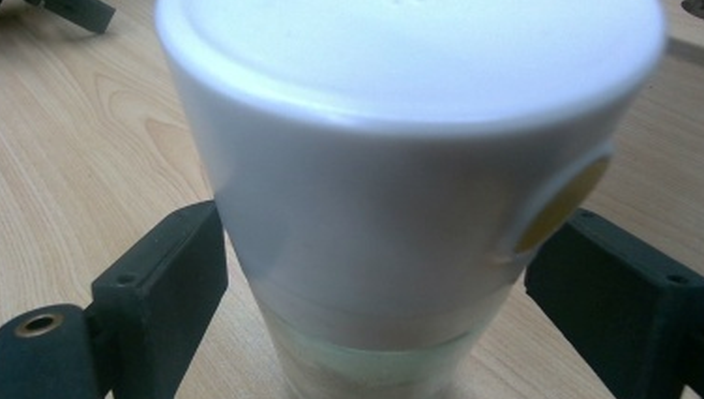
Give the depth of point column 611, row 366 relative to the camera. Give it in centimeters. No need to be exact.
7 centimeters
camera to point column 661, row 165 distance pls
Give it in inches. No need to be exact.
8 inches
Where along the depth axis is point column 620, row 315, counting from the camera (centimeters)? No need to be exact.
7 centimeters
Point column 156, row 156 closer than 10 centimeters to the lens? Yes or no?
No
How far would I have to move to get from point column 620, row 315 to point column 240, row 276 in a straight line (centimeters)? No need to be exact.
13 centimeters
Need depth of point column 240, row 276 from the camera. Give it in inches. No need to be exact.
7 inches
